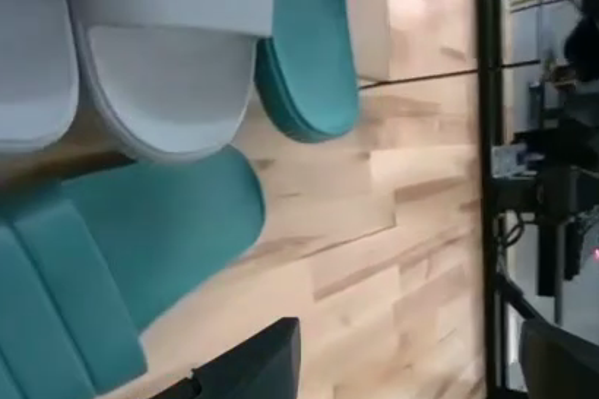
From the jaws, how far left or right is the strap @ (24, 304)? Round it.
left 6 in
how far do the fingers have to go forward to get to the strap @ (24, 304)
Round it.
about 3 in
